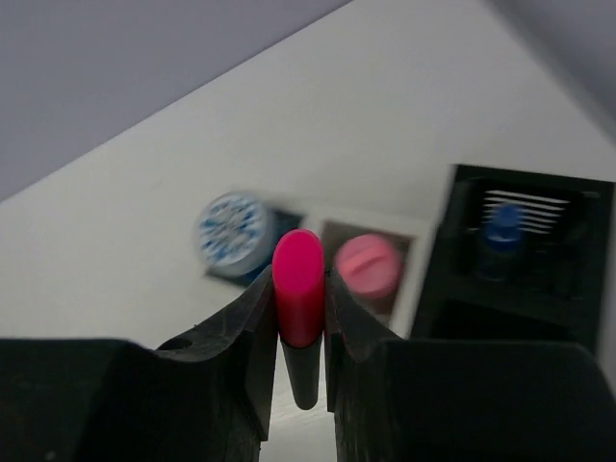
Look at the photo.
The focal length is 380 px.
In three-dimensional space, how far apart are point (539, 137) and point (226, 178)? Taking depth into account, point (539, 137) and point (226, 178) are 38.4cm apart.
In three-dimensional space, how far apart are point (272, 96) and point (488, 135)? Taking depth into account, point (272, 96) and point (488, 135) are 29.9cm apart.
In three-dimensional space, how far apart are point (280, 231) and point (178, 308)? Taking depth into account, point (280, 231) and point (178, 308) are 24.6cm apart.
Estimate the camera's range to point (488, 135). From the viewpoint of this photo, point (488, 135) is 42.3cm away.
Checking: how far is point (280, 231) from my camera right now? From the viewpoint of this photo, point (280, 231) is 29.8cm away.
